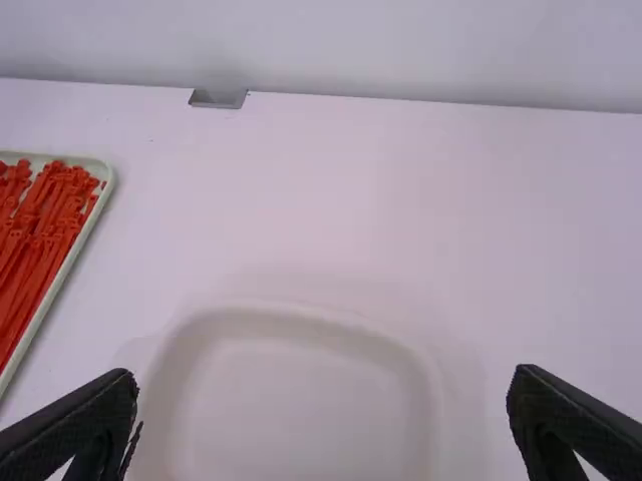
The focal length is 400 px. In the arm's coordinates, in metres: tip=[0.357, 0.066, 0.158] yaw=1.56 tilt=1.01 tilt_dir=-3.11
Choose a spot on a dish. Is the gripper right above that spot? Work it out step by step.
Dish: pixel (300, 316)
Where the gripper would land: (345, 449)
Offset right in the picture ~ -0.028 m
Offset up in the picture ~ 0.082 m
Picture right, in the arm's axes = (cos(yaw), sin(yaw)) = (cos(1.56), sin(1.56)) = (0.011, 1.000)
Picture up, in the arm's axes = (-sin(yaw), cos(yaw)) = (-1.000, 0.011)
Move = offset right * picture right + offset up * picture up = -0.028 * (0.011, 1.000) + 0.082 * (-1.000, 0.011) = (-0.082, -0.027) m
New position = tip + move = (0.357, 0.066) + (-0.082, -0.027) = (0.275, 0.039) m
Distance to move = sqrt((-0.082)**2 + (-0.027)**2) = 0.086 m
Lined up (within 0.02 m)? 0.086 >= 0.02, so no
